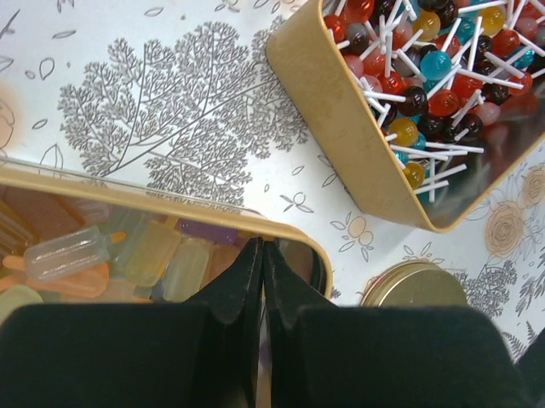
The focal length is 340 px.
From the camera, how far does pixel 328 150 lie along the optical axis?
172mm

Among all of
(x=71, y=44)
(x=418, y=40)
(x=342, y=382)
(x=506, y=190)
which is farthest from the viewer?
(x=506, y=190)

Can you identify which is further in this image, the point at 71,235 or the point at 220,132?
the point at 220,132

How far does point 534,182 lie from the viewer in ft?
0.799

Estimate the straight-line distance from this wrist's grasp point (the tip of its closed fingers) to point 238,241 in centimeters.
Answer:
1.5

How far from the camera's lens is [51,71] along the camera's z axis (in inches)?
5.16

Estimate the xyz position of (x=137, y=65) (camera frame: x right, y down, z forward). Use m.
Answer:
(-0.055, -0.061, 0.141)

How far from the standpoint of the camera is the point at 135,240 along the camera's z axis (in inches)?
5.72

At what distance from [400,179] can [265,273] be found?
7.3 cm

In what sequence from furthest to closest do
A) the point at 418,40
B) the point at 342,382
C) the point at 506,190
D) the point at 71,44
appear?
the point at 506,190
the point at 418,40
the point at 71,44
the point at 342,382

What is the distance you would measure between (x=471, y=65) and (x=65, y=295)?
8.96 inches

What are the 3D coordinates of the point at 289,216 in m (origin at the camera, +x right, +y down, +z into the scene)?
(0.012, 0.005, 0.177)

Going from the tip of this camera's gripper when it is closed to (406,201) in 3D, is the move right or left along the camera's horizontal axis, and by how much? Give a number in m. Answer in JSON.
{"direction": "right", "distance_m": 0.063}

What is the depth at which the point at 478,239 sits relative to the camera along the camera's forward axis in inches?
9.08

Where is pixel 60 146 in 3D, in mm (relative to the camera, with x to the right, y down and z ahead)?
(-84, -25, 136)

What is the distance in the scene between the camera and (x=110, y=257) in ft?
0.467

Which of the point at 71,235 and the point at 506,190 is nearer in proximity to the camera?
the point at 71,235

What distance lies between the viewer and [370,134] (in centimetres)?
13.5

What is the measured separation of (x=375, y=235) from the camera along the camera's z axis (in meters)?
0.199

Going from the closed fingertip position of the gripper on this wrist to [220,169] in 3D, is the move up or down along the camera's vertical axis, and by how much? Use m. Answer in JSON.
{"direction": "up", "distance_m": 0.036}

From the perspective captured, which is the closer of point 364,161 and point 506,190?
point 364,161

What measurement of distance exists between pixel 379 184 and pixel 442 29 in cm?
9.6

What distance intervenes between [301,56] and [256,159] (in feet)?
0.171

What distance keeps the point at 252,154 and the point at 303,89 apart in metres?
0.039

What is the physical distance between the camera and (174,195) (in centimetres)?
15.5

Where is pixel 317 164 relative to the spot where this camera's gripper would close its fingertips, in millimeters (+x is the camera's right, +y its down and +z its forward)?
(29, -41, 29)

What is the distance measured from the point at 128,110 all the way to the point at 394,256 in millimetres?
169
